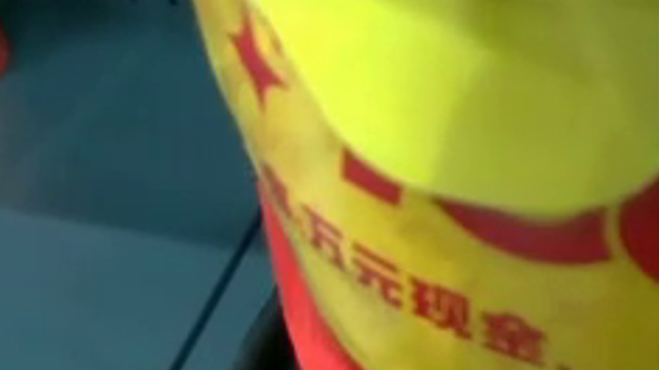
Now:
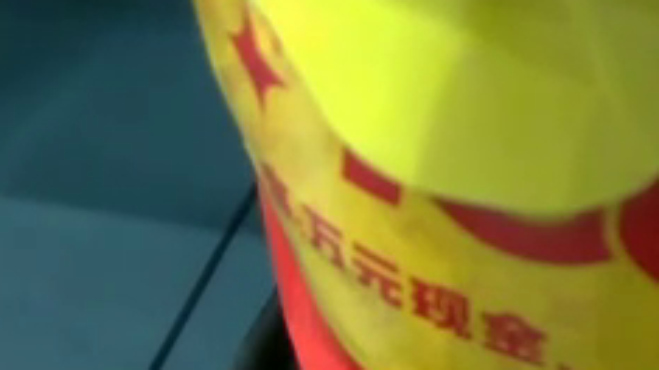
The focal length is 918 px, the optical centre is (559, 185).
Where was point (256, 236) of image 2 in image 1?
[262, 246]
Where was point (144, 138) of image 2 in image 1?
[157, 155]
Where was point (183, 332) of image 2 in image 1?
[194, 348]
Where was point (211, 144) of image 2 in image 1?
[223, 161]
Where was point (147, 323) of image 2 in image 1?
[158, 339]
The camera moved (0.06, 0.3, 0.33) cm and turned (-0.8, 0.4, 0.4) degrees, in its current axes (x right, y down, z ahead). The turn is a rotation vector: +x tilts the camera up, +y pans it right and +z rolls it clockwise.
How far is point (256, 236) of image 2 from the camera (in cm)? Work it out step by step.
In image 1: (262, 246)
Lens distortion: small
With the camera's turn undone = (262, 246) rotated by (0.8, -0.4, -0.4) degrees = (256, 235)
Parallax in y = 235 - 236 = -1 px, too small to triangulate
Estimated depth: about 37.5 cm
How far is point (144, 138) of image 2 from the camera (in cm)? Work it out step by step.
In image 1: (157, 155)
Lens distortion: small
With the camera's turn undone = (157, 155) rotated by (0.8, -0.4, -0.4) degrees = (149, 145)
Parallax in y = 145 - 138 = 7 px, too small to triangulate
Estimated depth: about 41.3 cm
